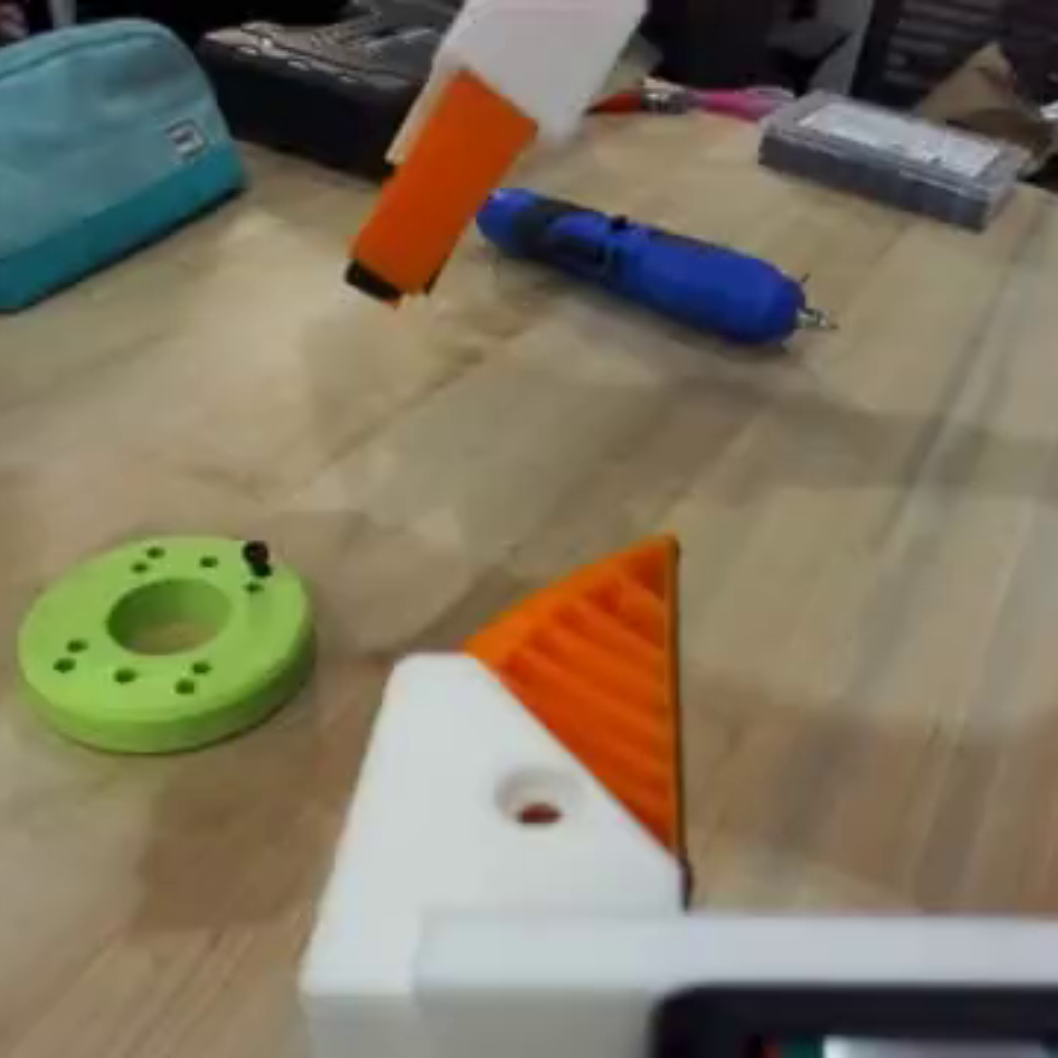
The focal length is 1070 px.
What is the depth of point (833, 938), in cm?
10.3
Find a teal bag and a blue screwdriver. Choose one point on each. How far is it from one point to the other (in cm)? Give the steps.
Teal bag: pixel (51, 151), depth: about 53.7 cm
Blue screwdriver: pixel (697, 280), depth: about 58.8 cm
Difference across the image: about 33.0 cm
Depth difference = 58.8 - 53.7 = 5.1 cm
Total distance = sqrt(difference across the image^2 + depth difference^2) = sqrt(33.0^2 + 5.1^2) = 33.4 cm
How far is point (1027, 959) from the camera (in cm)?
10.1
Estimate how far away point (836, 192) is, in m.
0.833
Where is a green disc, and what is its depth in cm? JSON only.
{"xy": [163, 645], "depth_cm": 36.4}
